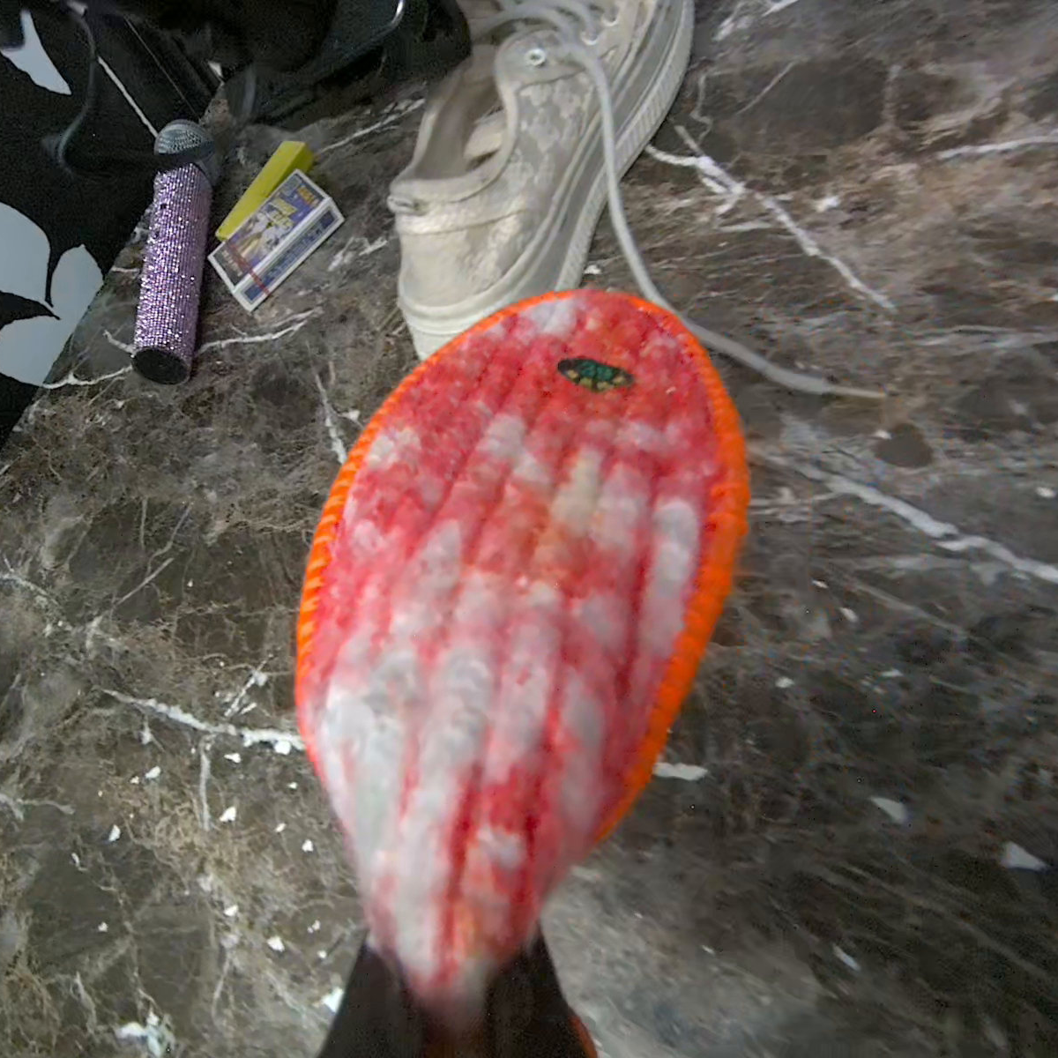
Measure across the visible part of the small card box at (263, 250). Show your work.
Real size ≈ 8.8 cm
Edge pixels: (227, 287), (323, 191)
Size in pixels = √((323 - 227)² + (287 - 191)²) = 136 px
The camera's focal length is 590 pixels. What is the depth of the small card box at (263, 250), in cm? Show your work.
Depth = focal length · real size / size in pixels = 590 · 8.8 / 136 = 38.2 cm
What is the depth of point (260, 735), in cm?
27.1
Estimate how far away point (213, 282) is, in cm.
44.8
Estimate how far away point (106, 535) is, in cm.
38.1
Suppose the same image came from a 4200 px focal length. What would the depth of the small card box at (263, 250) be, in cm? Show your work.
Depth = focal length · real size / size in pixels = 4200 · 8.8 / 136 = 271.8 cm
